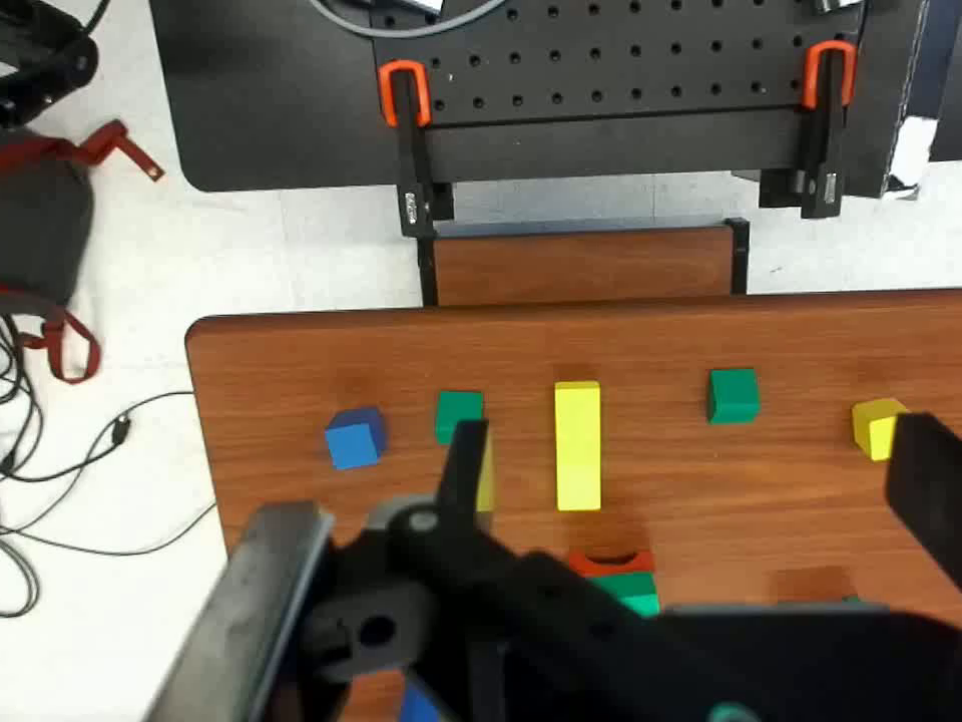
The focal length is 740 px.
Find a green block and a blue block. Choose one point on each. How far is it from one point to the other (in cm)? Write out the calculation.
Green block: at (732, 382), depth ≈ 48.6 cm
Blue block: at (357, 432), depth ≈ 47.2 cm
Gap across the image ≈ 24.6 cm
Depth gap = 48.6 − 47.2 = 1.4 cm
Straight-line distance = √(gap across the image² + depth gap²) = √(24.6² + 1.4²) = 24.6 cm
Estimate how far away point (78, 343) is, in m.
1.282
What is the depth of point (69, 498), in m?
1.392
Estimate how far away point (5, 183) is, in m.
1.056
